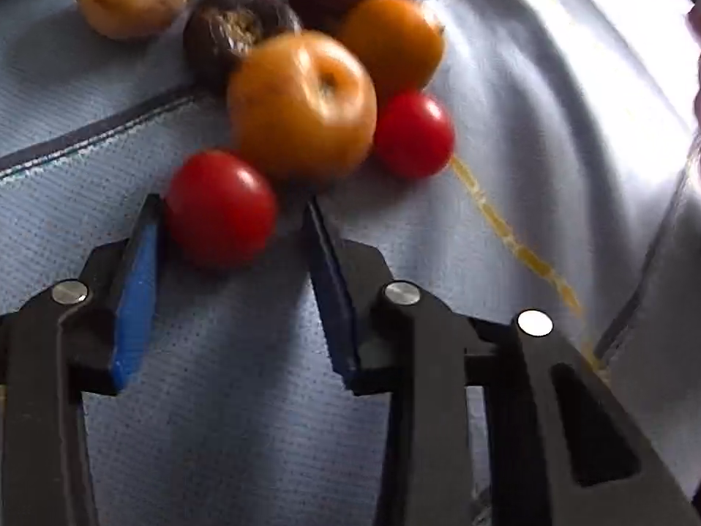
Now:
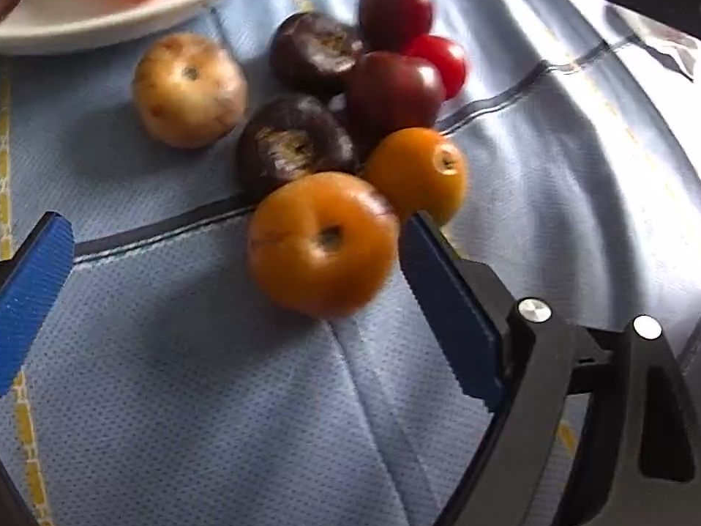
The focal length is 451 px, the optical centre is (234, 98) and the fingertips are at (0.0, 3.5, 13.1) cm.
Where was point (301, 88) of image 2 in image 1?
out of view
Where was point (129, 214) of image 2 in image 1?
[79, 113]
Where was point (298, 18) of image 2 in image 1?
out of view
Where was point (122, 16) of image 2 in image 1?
out of view
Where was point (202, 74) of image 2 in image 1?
out of view
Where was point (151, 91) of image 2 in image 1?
out of view
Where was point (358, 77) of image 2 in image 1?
out of view
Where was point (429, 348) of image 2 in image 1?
[416, 217]
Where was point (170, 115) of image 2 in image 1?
[114, 4]
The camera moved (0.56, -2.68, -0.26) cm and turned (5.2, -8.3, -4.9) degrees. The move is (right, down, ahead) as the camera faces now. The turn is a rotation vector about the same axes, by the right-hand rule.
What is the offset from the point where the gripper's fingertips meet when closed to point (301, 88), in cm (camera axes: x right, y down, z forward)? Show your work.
Match in image 1: out of view, so can't triangulate
Estimated depth ≈ 18.2 cm
Right of the camera = (x - centre x) · depth / focal length = (301 - 234) · 18.2 / 451 = 2.7 cm
Down from the camera = (y - centre y) · depth / focal length = (88 - 98) · 18.2 / 451 = -0.4 cm
From the fingertips = (right, down, depth) - fingertips = (2.7, -0.4, 18.2) - (0.0, 3.5, 13.1) = (2.7, -3.9, 5.1) cm
Would closing now pinch that exact spot? no
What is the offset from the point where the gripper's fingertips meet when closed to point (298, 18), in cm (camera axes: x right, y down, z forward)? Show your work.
Match in image 1: out of view, so can't triangulate
Estimated depth ≈ 19.2 cm
Right of the camera = (x - centre x) · depth / focal length = (298 - 234) · 19.2 / 451 = 2.7 cm
Down from the camera = (y - centre y) · depth / focal length = (18 - 98) · 19.2 / 451 = -3.4 cm
From the fingertips = (right, down, depth) - fingertips = (2.7, -3.4, 19.2) - (0.0, 3.5, 13.1) = (2.7, -6.9, 6.1) cm
Would closing now pinch that exact spot? no
